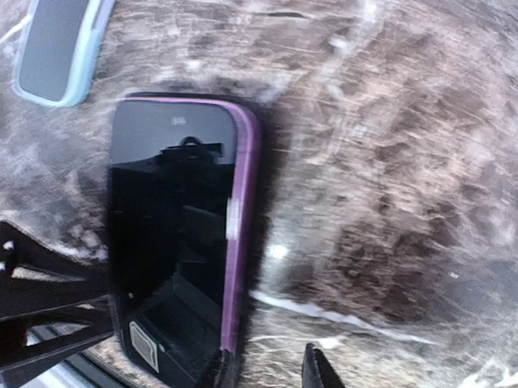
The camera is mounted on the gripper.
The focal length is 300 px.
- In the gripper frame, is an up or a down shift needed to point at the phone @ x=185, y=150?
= up
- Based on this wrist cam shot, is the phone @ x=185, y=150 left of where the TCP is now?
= yes
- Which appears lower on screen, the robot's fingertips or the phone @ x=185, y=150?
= the robot's fingertips
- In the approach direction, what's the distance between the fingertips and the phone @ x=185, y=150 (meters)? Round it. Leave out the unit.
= 0.04
